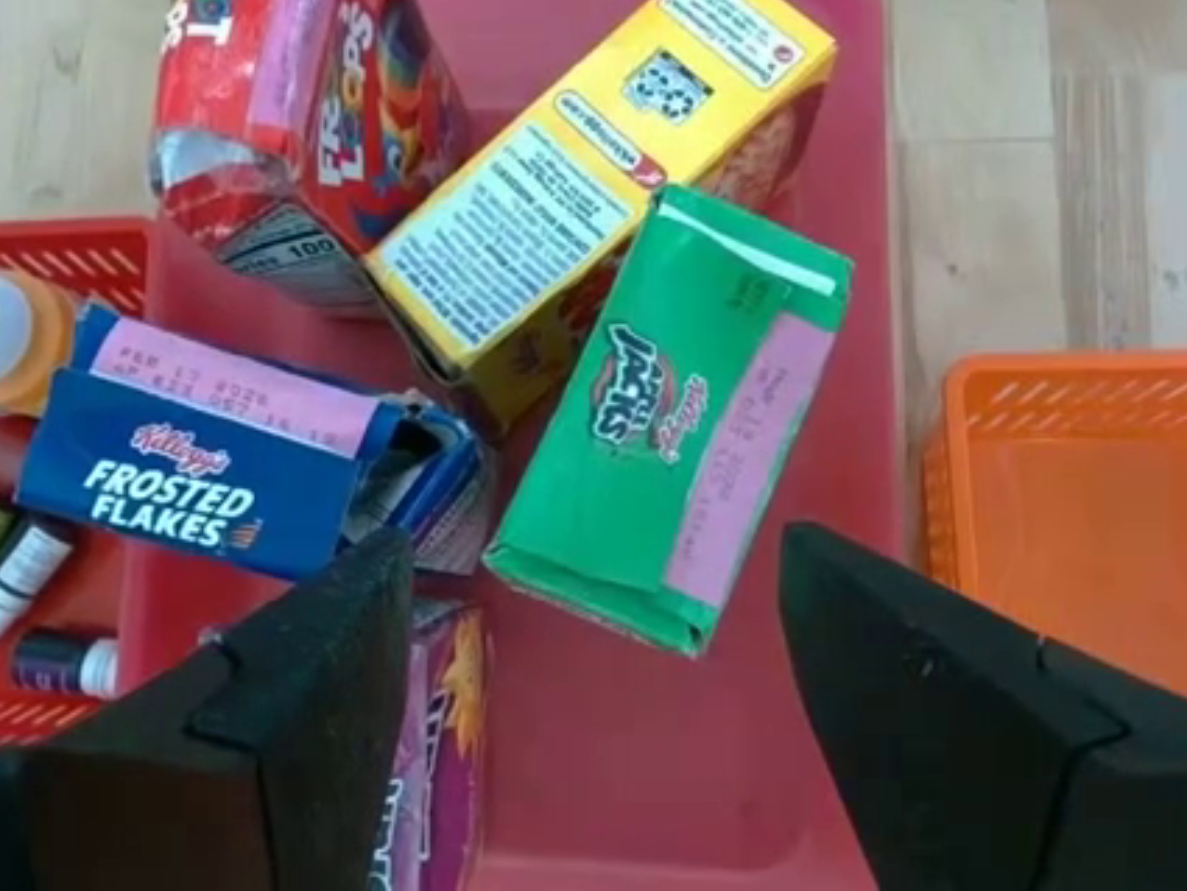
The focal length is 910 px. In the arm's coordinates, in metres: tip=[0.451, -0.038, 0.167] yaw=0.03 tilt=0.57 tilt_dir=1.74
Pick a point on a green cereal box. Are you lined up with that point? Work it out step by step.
Green cereal box: at (632, 515)
Spot straight below the gripper: (593, 566)
Gap right in the picture ~ 0.007 m
Gap up in the picture ~ 0.008 m
Picture right, in the arm's axes = (cos(yaw), sin(yaw)) = (cos(0.03), sin(0.03)) = (1.000, 0.030)
Picture up, in the arm's axes = (-sin(yaw), cos(yaw)) = (-0.030, 1.000)
Move = gap right * picture right + gap up * picture up = 0.007 * (1.000, 0.030) + 0.008 * (-0.030, 1.000) = (0.007, 0.008) m
New position = tip + move = (0.451, -0.038) + (0.007, 0.008) = (0.458, -0.030) m
Distance to move = sqrt(0.007**2 + 0.008**2) = 0.011 m
Lined up (within 0.02 m)? 0.011 < 0.02, so yes
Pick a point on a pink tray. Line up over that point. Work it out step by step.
Pink tray: at (657, 777)
Spot straight below the gripper: (593, 566)
Gap right in the picture ~ 0.016 m
Gap up in the picture ~ -0.057 m
Picture right, in the arm's axes = (cos(yaw), sin(yaw)) = (cos(0.03), sin(0.03)) = (1.000, 0.030)
Picture up, in the arm's axes = (-sin(yaw), cos(yaw)) = (-0.030, 1.000)
Move = gap right * picture right + gap up * picture up = 0.016 * (1.000, 0.030) + (-0.057) * (-0.030, 1.000) = (0.018, -0.057) m
New position = tip + move = (0.451, -0.038) + (0.018, -0.057) = (0.469, -0.095) m
Distance to move = sqrt(0.018**2 + (-0.057)**2) = 0.060 m
Lined up before moving (within 0.02 m)? 0.060 >= 0.02, so no
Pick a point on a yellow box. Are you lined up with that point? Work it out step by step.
Yellow box: at (671, 110)
Spot straight below the gripper: (593, 566)
Gap right in the picture ~ 0.020 m
Gap up in the picture ~ 0.106 m
Picture right, in the arm's axes = (cos(yaw), sin(yaw)) = (cos(0.03), sin(0.03)) = (1.000, 0.030)
Picture up, in the arm's axes = (-sin(yaw), cos(yaw)) = (-0.030, 1.000)
Move = gap right * picture right + gap up * picture up = 0.020 * (1.000, 0.030) + 0.106 * (-0.030, 1.000) = (0.017, 0.107) m
New position = tip + move = (0.451, -0.038) + (0.017, 0.107) = (0.468, 0.069) m
Distance to move = sqrt(0.017**2 + 0.107**2) = 0.108 m
Lined up (within 0.02 m)? 0.108 >= 0.02, so no
